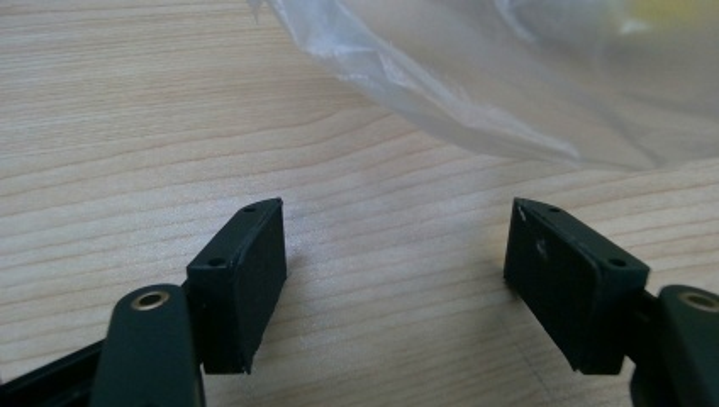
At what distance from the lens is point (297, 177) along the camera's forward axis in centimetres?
12.4

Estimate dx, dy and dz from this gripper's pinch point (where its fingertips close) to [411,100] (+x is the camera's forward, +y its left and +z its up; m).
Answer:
(0.014, -0.008, 0.043)

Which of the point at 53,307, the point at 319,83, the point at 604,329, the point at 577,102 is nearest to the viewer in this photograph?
the point at 604,329

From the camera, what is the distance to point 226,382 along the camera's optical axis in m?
0.091

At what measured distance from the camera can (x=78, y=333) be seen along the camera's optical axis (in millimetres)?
99

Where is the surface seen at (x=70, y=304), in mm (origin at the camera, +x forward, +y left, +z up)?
(103, 82, -28)

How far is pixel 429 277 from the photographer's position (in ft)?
0.351

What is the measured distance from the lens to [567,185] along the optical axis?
12.2cm

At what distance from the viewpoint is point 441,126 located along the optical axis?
0.124 metres

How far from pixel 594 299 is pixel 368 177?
0.078m

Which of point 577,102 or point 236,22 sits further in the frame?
point 236,22

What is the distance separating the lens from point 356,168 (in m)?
0.126

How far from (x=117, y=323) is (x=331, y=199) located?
7.0 centimetres

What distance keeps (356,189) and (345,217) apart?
0.037 feet

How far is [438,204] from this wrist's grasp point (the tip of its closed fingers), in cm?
1.8

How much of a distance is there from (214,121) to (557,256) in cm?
12.1

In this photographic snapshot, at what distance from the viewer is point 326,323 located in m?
0.100

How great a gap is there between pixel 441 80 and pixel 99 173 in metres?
0.123

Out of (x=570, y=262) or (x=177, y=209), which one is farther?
(x=177, y=209)

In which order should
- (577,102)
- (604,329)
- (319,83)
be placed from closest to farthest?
1. (604,329)
2. (577,102)
3. (319,83)

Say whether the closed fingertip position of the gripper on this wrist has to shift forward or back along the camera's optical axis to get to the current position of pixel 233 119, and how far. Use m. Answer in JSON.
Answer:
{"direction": "forward", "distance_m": 0.024}

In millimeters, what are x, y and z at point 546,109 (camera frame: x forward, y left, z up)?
(124, -63, 32)

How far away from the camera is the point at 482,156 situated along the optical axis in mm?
126

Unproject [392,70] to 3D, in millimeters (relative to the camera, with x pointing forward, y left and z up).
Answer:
(130, -11, 47)

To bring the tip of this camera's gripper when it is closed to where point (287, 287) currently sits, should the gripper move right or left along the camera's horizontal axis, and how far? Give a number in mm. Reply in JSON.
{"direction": "left", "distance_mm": 30}

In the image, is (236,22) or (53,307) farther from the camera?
(236,22)

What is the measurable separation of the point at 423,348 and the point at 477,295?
22 millimetres
